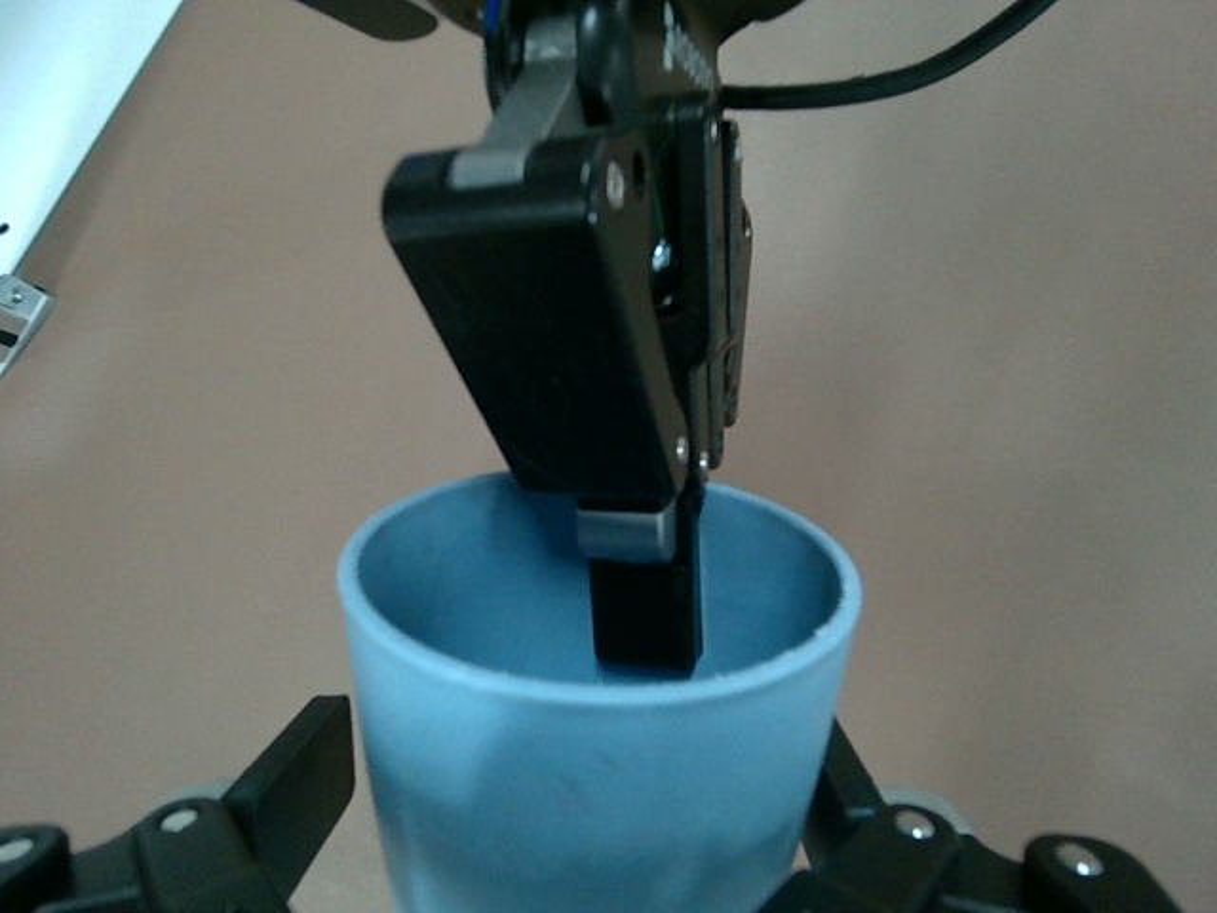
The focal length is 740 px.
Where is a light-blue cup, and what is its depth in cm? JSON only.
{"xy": [546, 780], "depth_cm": 10.2}
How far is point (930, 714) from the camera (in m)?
0.497
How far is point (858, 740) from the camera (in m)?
0.497
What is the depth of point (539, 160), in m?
0.098
